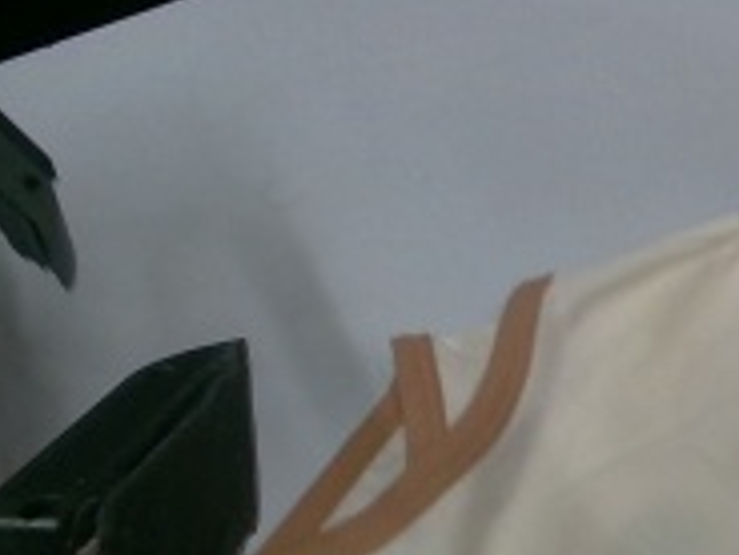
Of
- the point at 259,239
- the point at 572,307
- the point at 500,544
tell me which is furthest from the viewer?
the point at 259,239

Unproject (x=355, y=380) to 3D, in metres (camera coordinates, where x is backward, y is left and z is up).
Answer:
(-0.267, 0.003, -0.031)

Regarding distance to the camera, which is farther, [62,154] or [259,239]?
[62,154]

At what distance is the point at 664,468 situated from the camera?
21.8cm

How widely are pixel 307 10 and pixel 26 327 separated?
0.652ft

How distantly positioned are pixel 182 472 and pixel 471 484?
0.163 m

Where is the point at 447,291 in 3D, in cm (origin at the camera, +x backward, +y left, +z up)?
(-28.3, -2.6, -0.5)

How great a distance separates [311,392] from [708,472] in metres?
0.119

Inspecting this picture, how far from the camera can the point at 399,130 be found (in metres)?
0.348

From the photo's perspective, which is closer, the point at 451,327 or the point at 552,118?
the point at 451,327

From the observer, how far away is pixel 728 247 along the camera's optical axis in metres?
0.264

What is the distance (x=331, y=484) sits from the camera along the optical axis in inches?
9.51

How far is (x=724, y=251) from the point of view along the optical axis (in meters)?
0.263

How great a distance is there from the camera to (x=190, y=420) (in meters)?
0.080

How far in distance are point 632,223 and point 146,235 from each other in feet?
0.582

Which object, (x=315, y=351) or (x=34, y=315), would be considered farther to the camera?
(x=34, y=315)

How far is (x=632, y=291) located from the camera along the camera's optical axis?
0.858 ft

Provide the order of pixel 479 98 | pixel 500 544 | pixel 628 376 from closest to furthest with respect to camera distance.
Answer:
1. pixel 500 544
2. pixel 628 376
3. pixel 479 98

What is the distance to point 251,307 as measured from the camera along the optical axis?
301mm

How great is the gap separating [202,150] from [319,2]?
0.357 feet

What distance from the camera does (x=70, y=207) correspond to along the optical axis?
0.365 meters

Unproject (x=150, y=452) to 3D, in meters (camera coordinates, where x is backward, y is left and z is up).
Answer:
(-0.073, 0.017, -0.014)

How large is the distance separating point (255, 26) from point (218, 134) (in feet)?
0.263
